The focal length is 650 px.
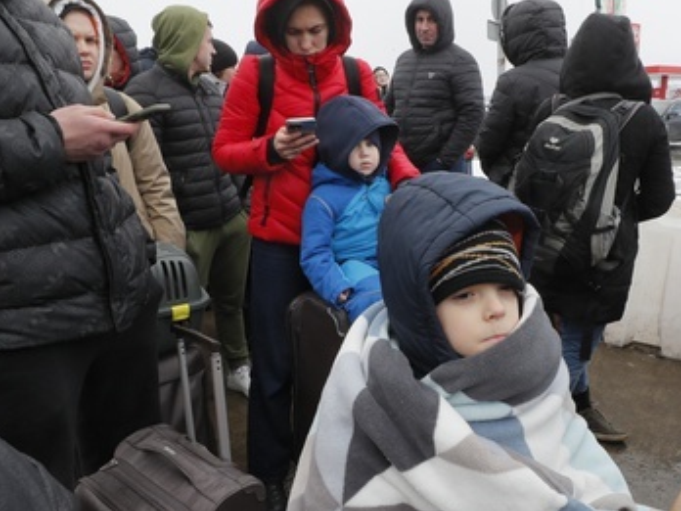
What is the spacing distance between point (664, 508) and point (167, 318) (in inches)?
80.4

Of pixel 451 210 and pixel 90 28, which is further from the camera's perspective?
pixel 90 28

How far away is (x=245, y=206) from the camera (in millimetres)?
4159

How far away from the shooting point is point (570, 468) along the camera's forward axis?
1.29m

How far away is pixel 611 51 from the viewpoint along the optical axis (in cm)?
250

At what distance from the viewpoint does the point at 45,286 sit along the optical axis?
1561mm

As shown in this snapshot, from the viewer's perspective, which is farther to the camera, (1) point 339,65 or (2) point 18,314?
(1) point 339,65

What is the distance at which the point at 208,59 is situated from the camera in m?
3.46

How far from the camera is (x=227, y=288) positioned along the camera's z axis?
3.66 m

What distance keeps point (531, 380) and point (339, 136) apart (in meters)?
1.22

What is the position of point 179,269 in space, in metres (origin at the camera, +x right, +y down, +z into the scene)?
(-0.55, 0.05, 2.34)

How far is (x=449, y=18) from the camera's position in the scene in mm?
4362

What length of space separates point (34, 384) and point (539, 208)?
1.86 m

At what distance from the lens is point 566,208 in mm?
2506

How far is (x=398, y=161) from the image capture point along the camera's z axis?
2.43 meters

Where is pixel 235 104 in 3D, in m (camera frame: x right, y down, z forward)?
(-0.37, -0.54, 2.39)

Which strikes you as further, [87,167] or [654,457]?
[654,457]

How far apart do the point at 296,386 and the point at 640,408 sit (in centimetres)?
192

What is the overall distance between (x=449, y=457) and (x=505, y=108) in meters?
2.90

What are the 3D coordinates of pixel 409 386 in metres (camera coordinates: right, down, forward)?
(0.13, 0.24, 1.16)

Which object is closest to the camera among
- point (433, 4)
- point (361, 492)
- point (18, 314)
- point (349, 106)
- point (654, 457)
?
point (361, 492)

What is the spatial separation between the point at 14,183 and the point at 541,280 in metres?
1.95

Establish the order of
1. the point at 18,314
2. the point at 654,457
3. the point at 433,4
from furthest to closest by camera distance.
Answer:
the point at 433,4, the point at 654,457, the point at 18,314
